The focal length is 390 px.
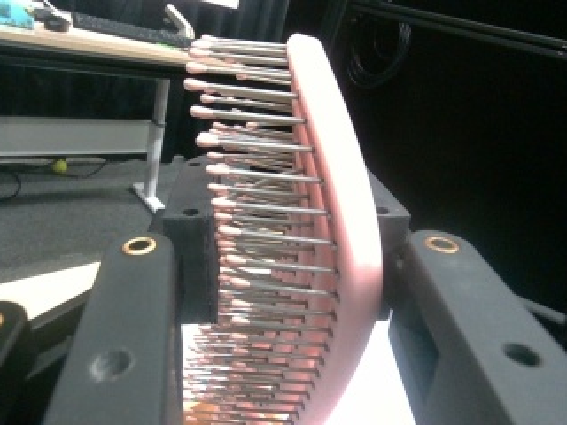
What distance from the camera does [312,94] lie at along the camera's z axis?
0.284ft

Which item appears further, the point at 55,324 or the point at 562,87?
the point at 562,87

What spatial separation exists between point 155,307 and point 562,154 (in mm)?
1119

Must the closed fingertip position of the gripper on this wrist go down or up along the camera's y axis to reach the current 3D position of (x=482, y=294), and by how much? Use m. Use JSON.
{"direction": "down", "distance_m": 0.018}

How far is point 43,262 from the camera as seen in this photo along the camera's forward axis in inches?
49.67

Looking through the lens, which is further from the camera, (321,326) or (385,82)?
(385,82)

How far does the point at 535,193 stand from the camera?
3.252ft

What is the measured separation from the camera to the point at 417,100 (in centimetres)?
121.4

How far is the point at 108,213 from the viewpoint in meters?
1.630

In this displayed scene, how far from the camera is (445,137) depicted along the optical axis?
3.770 ft

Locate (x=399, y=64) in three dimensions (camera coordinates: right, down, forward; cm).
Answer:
(36.6, -47.3, 126.2)

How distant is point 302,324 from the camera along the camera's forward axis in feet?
0.293

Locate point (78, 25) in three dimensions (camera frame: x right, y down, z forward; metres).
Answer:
(-0.637, -0.582, 1.138)

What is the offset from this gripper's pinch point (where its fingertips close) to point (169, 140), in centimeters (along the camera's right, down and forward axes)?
(-65.4, -40.7, 205.0)

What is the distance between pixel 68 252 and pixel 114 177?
65.9 cm

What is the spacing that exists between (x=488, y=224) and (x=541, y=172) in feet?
0.575

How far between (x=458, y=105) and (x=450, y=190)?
0.238 meters

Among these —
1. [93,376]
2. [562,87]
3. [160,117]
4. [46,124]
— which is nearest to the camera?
[93,376]

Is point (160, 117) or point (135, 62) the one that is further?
point (160, 117)

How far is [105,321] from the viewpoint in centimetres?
5.5

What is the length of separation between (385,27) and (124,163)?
1487 millimetres

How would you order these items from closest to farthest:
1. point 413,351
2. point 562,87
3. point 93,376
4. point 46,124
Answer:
point 93,376 < point 413,351 < point 562,87 < point 46,124

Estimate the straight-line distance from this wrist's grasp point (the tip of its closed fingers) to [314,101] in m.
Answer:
0.032

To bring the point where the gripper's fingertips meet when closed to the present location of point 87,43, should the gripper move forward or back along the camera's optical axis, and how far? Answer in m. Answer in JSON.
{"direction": "forward", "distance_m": 0.850}

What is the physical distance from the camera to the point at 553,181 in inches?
37.96

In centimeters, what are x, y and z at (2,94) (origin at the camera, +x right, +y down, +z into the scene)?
(-100.3, -42.1, 128.1)

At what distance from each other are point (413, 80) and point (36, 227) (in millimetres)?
1448
